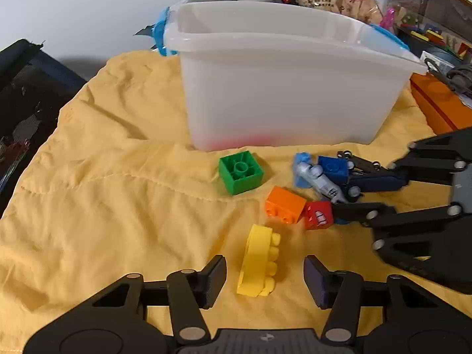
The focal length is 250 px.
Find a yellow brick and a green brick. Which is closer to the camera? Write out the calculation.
Yellow brick: pixel (257, 264), depth ≈ 17.2 cm
Green brick: pixel (241, 175), depth ≈ 23.0 cm
Comparison: 17.2 < 23.0
Closer to the camera: yellow brick
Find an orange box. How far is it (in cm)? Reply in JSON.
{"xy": [440, 108], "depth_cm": 35.9}
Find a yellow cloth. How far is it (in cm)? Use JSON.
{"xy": [115, 185], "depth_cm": 21.6}
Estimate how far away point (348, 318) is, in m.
0.067
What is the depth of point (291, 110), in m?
0.241
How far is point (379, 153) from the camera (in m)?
0.287
